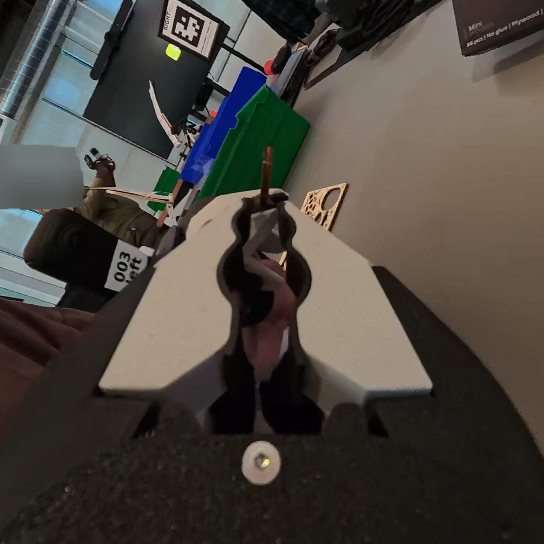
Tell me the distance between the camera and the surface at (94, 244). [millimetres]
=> 233
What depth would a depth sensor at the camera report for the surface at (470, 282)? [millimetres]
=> 194
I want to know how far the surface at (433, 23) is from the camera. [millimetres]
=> 324
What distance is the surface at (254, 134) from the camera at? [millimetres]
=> 502
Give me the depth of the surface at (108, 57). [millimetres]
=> 3149
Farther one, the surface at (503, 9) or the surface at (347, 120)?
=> surface at (347, 120)
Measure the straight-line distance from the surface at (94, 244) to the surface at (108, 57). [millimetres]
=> 4005
